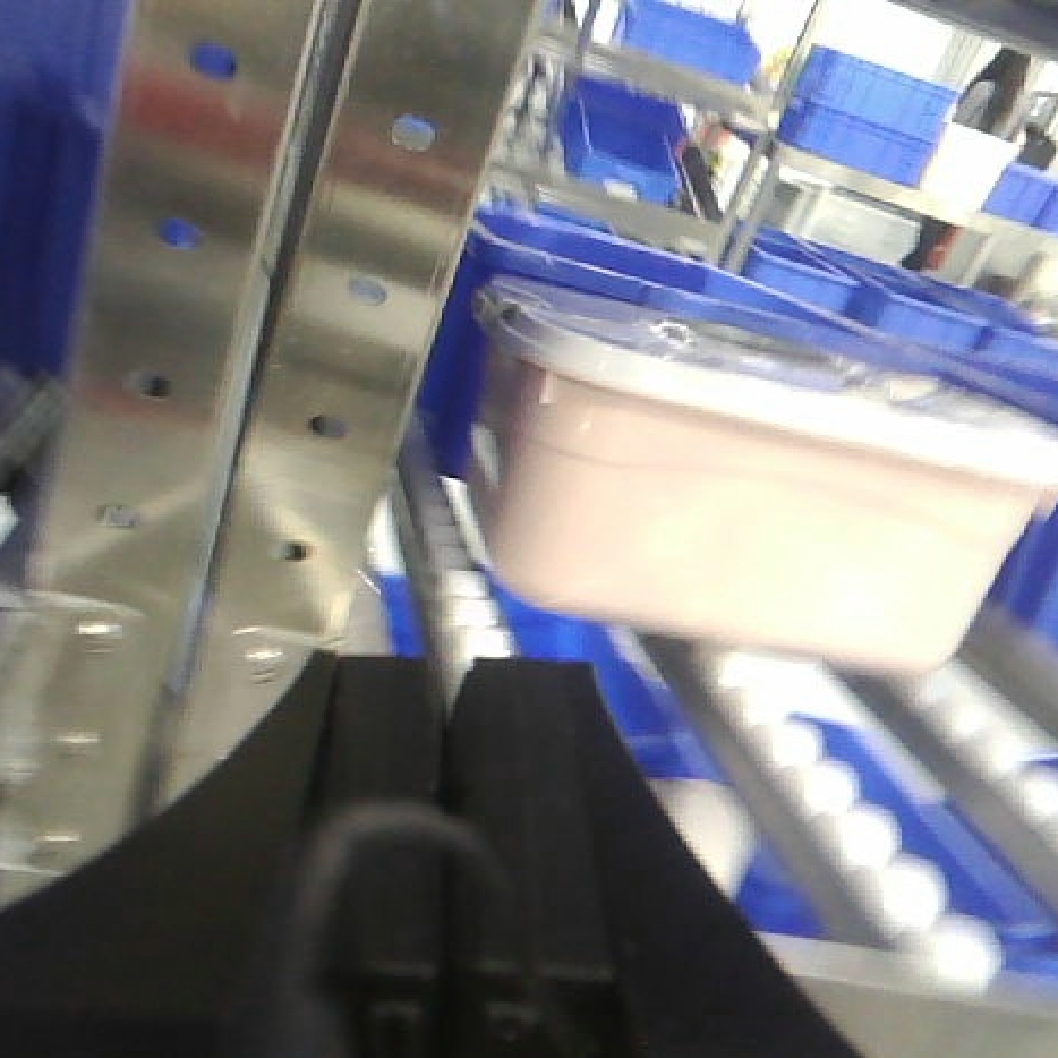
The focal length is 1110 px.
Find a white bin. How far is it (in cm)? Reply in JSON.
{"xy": [744, 510], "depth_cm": 54.9}
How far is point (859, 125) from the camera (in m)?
2.721
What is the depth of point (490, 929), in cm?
7.5
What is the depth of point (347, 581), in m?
0.405
